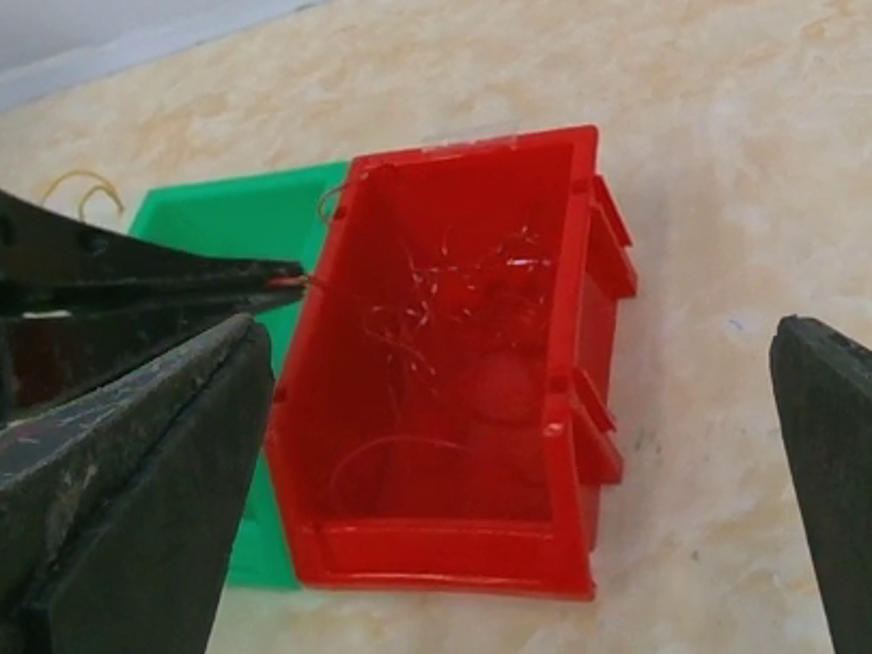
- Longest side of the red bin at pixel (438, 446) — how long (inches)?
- It's about 7.1 inches long.
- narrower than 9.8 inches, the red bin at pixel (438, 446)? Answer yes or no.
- Yes.
